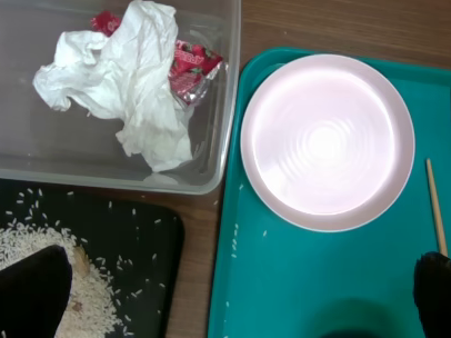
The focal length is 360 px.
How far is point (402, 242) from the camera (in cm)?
39.7
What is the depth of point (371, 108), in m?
0.395
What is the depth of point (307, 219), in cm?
38.2
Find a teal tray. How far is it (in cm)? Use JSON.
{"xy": [308, 284], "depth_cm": 38.7}
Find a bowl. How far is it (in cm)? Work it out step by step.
Location: (328, 142)
Opposite edges: (328, 55), (328, 230)
Apparent size = 230 - 55 = 175 px
True size ≈ 18.7 cm
Distance from the camera = focal length · true size / apparent size = 360 · 18.7 / 175 = 38.5 cm
